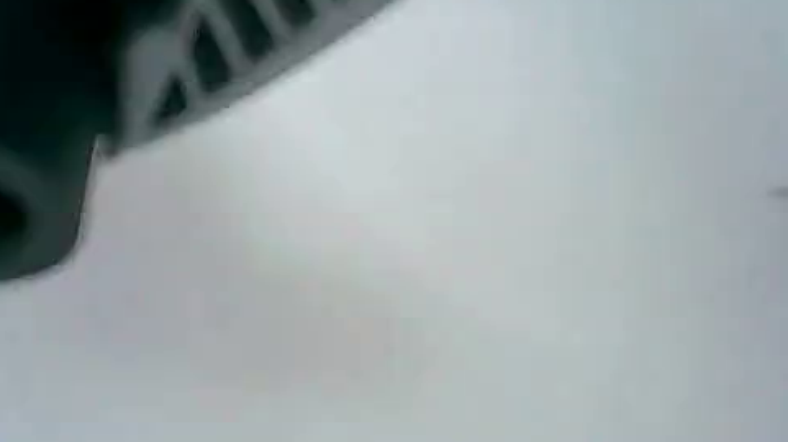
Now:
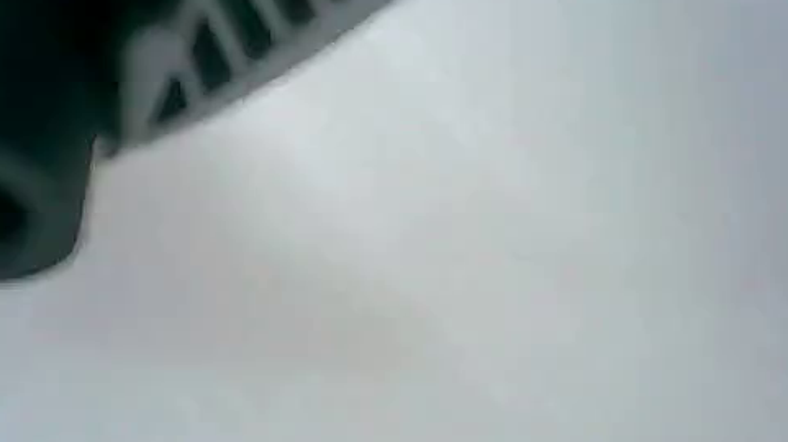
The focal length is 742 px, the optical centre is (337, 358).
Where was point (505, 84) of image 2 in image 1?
[600, 68]
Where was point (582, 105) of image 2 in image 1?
[674, 95]
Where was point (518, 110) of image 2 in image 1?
[610, 96]
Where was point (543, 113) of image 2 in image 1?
[634, 101]
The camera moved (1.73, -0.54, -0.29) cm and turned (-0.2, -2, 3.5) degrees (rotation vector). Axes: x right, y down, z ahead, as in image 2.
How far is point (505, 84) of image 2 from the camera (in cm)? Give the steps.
Match in image 1: (600, 68)
Lens distortion: small
Corrected for the turn = (600, 68) rotated by (0.2, 2, -3.5) degrees = (611, 45)
Parallax in x = 611 - 505 = 106 px
Pixels from centre = 611 - 337 = 274 px
Depth = (focal length × move right - pixels from centre × move ahead) / parallax = (742 × 1.73 - 274 × (-0.29)) / 106 = (1283.66 - (-79.46)) / 106 = 1363.12 / 106 = 12.9 cm
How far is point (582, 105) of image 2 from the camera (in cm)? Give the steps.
Match in image 1: (674, 95)
Lens distortion: small
Corrected for the turn = (674, 95) rotated by (0.2, 2, -3.5) degrees = (689, 67)
Parallax in x = 689 - 582 = 107 px
Pixels from centre = 689 - 337 = 352 px
Depth = (focal length × move right - pixels from centre × move ahead) / parallax = (742 × 1.73 - 352 × (-0.29)) / 107 = (1283.66 - (-102.08)) / 107 = 1385.74 / 107 = 13.0 cm
